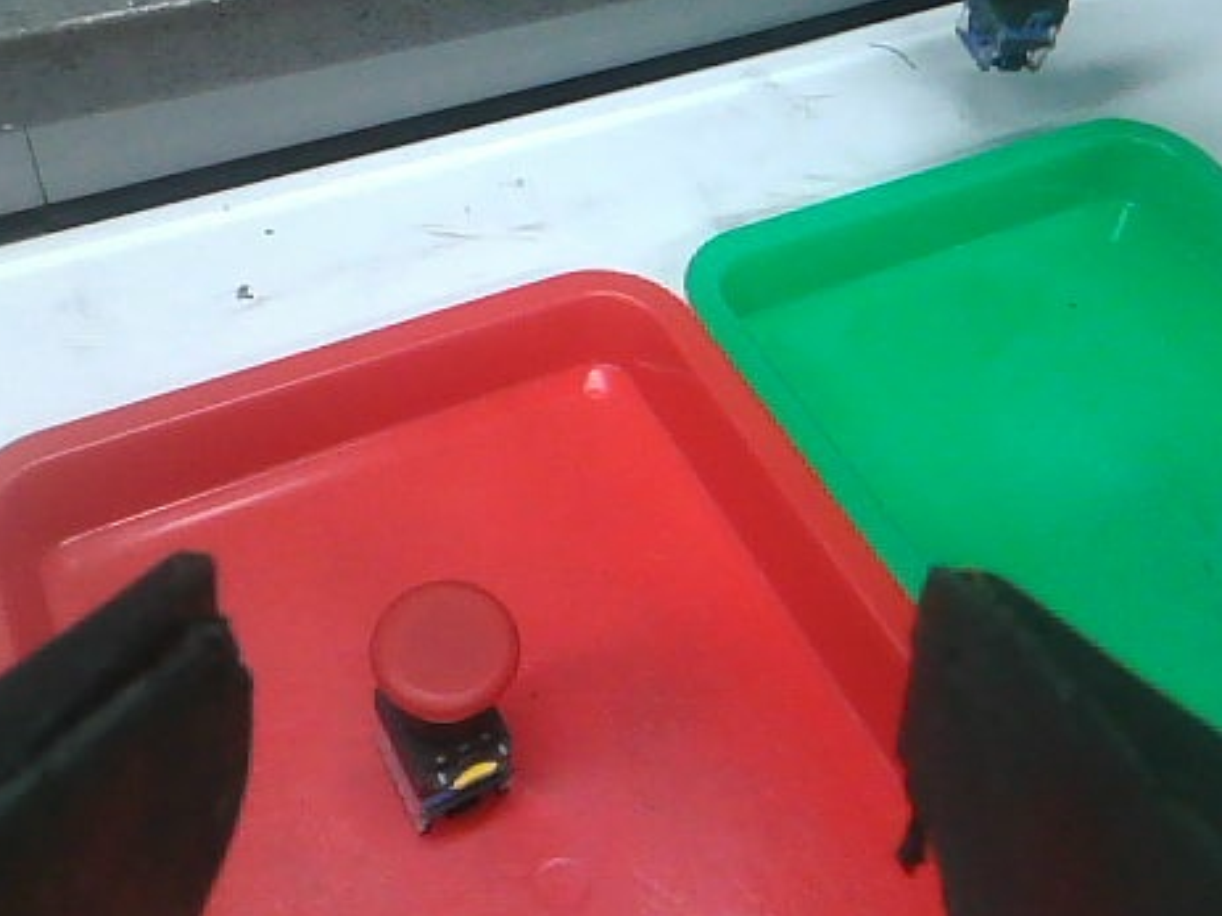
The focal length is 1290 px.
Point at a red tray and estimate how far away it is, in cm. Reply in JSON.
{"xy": [682, 877], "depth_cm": 36.8}
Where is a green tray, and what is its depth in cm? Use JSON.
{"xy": [1062, 362], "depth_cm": 51.9}
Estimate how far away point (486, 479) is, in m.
0.455
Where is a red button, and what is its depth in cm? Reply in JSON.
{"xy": [447, 640], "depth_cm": 32.8}
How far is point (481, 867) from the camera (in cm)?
36.6
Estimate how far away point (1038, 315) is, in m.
0.536
